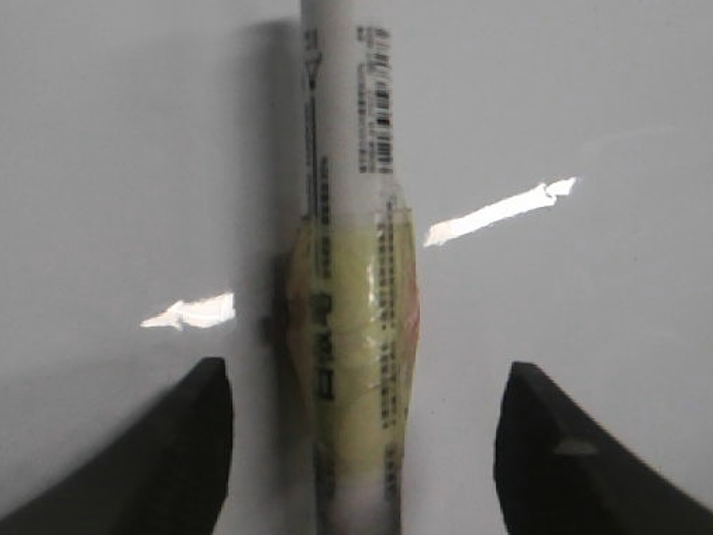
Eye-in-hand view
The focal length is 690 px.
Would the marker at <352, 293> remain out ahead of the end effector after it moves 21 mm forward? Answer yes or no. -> no
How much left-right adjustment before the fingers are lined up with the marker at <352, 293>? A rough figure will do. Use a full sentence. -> Taken left-right from the claw, the marker at <352, 293> is located 3 mm left.
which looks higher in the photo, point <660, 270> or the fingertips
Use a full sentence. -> In the photo, point <660, 270> appears higher than the fingertips.
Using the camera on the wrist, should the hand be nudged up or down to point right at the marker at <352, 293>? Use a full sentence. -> Seen from the hand camera, aiming at the marker at <352, 293> calls for a shift up.
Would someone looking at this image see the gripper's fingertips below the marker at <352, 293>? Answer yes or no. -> Yes.
